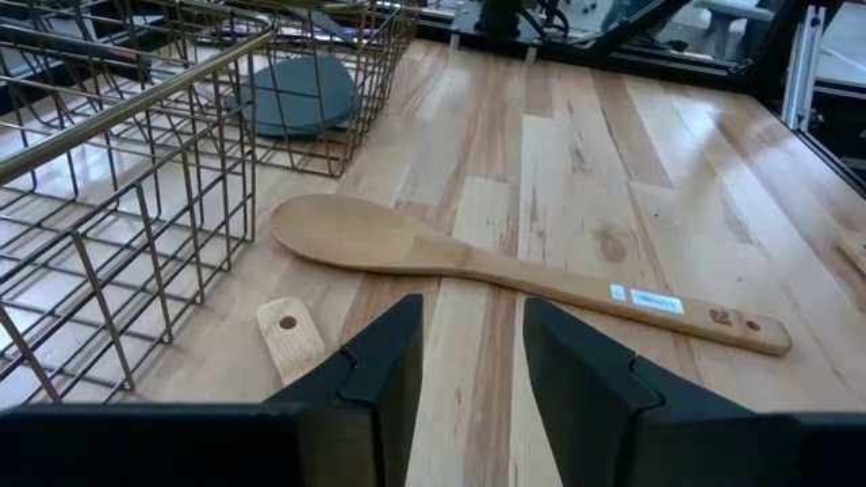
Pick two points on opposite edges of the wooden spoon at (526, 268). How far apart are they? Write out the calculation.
Real size ≈ 32.4 cm
Edge pixels: (271, 216), (778, 320)
Size in the image = √((778 − 271)² + (320 − 216)²) = 518 px
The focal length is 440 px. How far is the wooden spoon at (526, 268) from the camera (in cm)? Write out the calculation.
Distance = focal length × real size / size in the image = 440 × 32.4 / 518 = 27.5 cm
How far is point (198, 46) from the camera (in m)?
0.522
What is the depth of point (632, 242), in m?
0.322
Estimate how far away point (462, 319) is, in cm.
24.9
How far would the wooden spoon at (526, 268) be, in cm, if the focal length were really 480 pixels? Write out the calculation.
Distance = focal length × real size / size in the image = 480 × 32.4 / 518 = 30.0 cm
